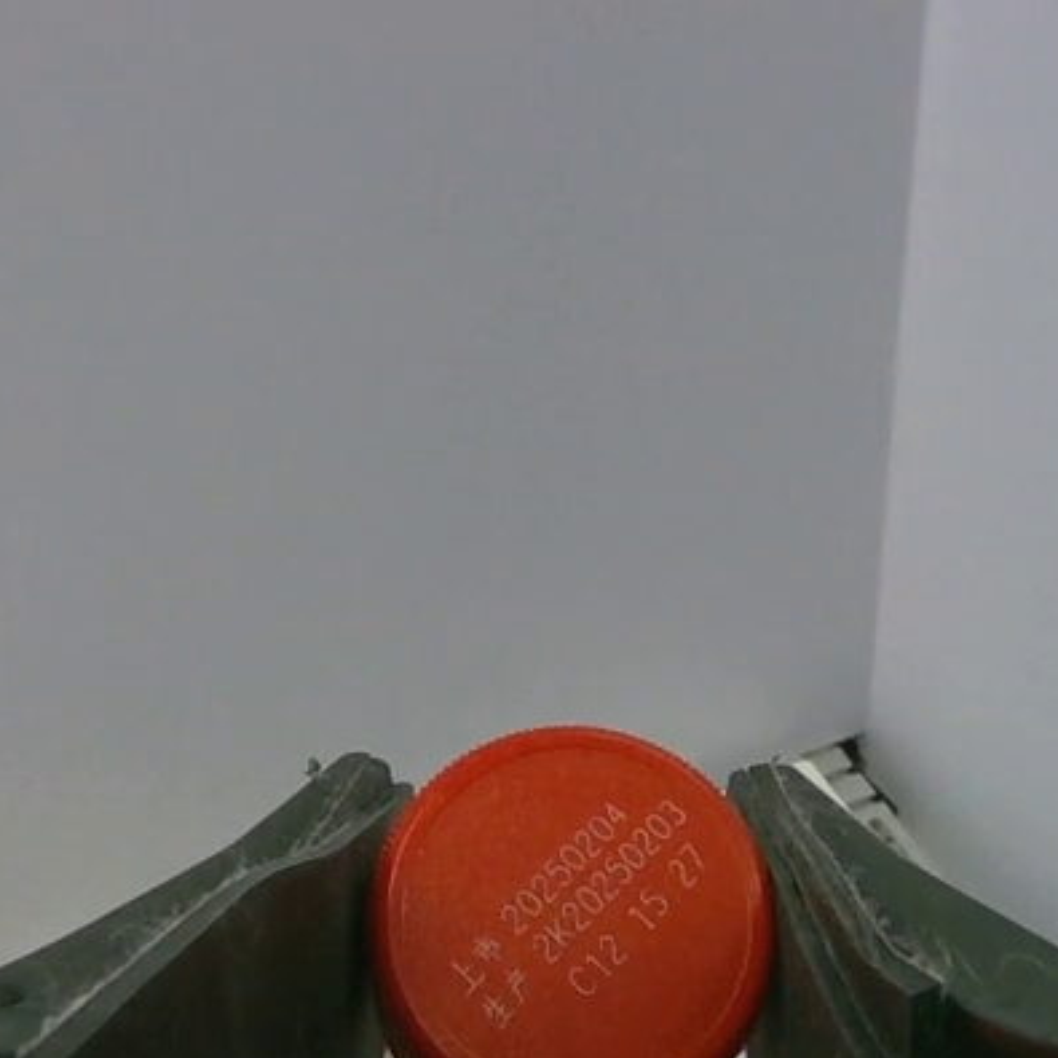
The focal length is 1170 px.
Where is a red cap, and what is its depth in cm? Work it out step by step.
Position in the image: (569, 930)
Edges: (373, 941), (772, 941)
Size in the image = 772 − 373 = 399 px
Physical size ≈ 3.6 cm
Distance = focal length × physical size / size in the image = 1170 × 3.6 / 399 = 10.6 cm
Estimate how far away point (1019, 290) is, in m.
0.537
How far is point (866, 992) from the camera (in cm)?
8.2
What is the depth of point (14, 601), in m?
0.529
